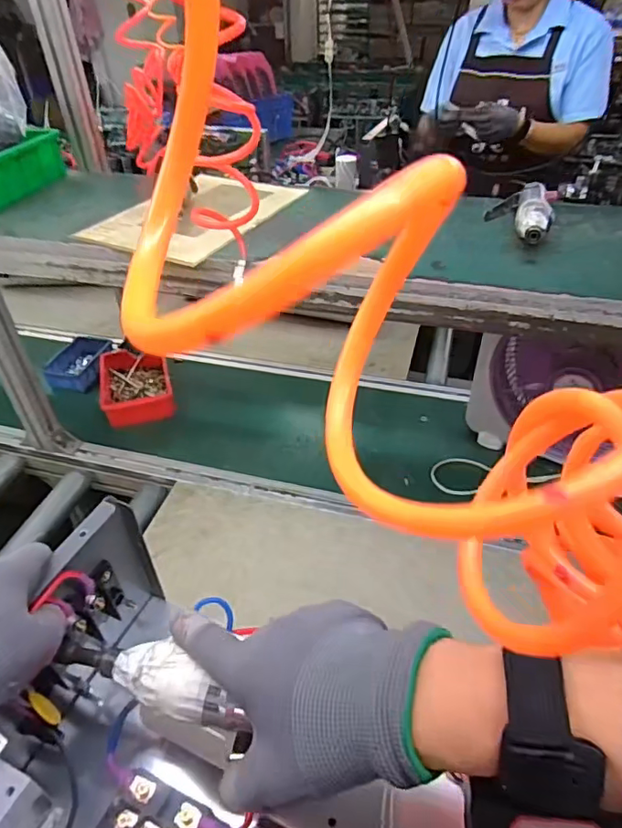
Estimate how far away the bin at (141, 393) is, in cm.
108.3
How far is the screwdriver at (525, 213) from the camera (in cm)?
70.6
